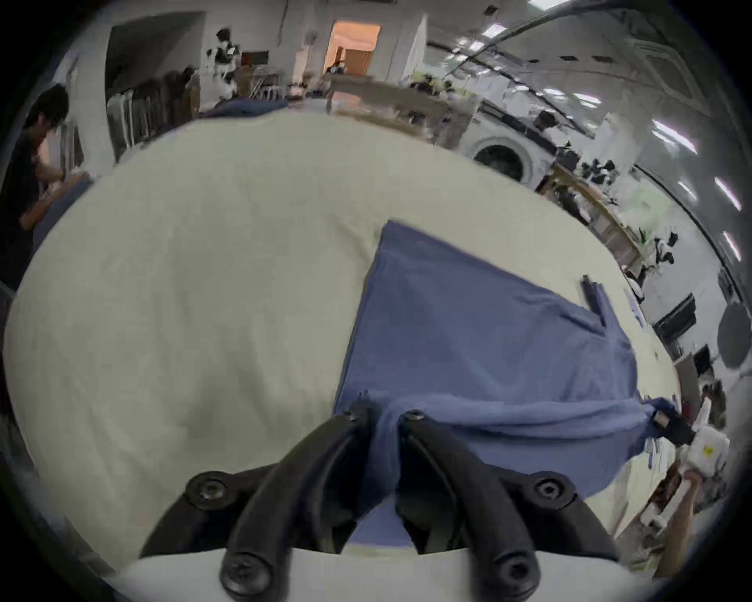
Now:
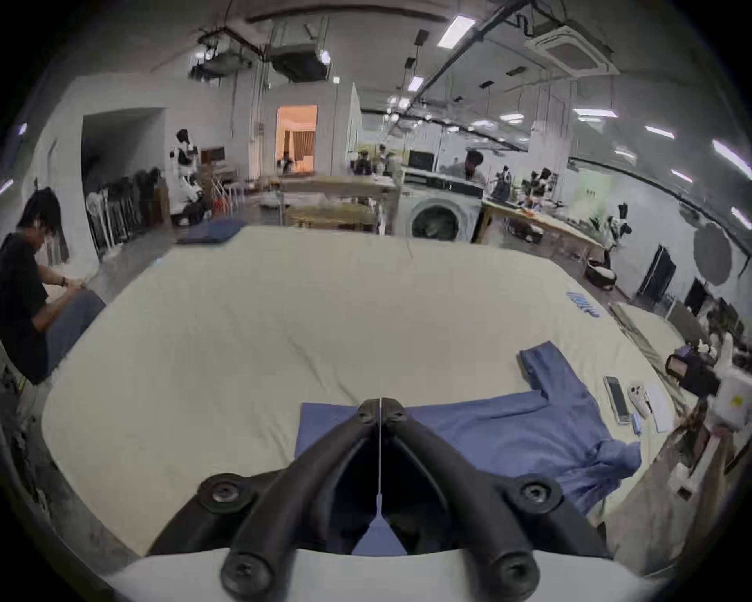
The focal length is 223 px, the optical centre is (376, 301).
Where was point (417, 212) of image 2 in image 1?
[482, 146]
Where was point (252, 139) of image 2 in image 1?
[301, 47]
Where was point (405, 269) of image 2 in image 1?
[483, 189]
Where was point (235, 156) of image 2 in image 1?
[279, 62]
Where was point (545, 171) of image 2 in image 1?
[610, 163]
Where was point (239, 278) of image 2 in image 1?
[266, 144]
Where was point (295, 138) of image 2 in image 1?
[348, 56]
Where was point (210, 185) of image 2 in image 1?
[248, 86]
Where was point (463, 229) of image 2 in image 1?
[528, 178]
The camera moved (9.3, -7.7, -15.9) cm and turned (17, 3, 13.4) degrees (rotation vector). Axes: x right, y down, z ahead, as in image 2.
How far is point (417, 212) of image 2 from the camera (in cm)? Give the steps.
Same point in image 1: (482, 146)
Lens distortion: too large to triangulate
Estimated depth: about 142.9 cm
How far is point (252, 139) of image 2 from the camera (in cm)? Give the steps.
Same point in image 1: (301, 47)
Lens distortion: too large to triangulate
Estimated depth: about 410.0 cm
